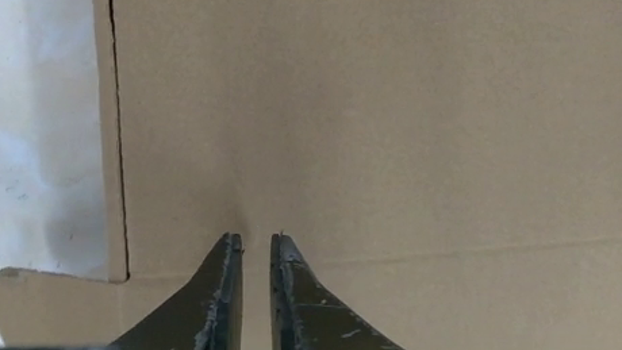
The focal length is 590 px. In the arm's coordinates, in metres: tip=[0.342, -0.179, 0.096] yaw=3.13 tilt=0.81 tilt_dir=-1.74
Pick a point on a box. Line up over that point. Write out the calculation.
Box: at (459, 56)
Going straight down, the gripper lands at: (243, 235)
Error right in the picture ≈ 0.066 m
Error up in the picture ≈ 0.054 m
Picture right, in the arm's axes = (cos(yaw), sin(yaw)) = (cos(3.13), sin(3.13)) = (-1.000, 0.012)
Picture up, in the arm's axes = (-sin(yaw), cos(yaw)) = (-0.012, -1.000)
Move = error right * picture right + error up * picture up = 0.066 * (-1.000, 0.012) + 0.054 * (-0.012, -1.000) = (-0.067, -0.053) m
Target = tip + move = (0.342, -0.179) + (-0.067, -0.053) = (0.275, -0.232) m
Distance to move = sqrt((-0.067)^2 + (-0.053)^2) = 0.085 m
Lined up before the move (within 0.02 m)? 0.085 >= 0.02, so no
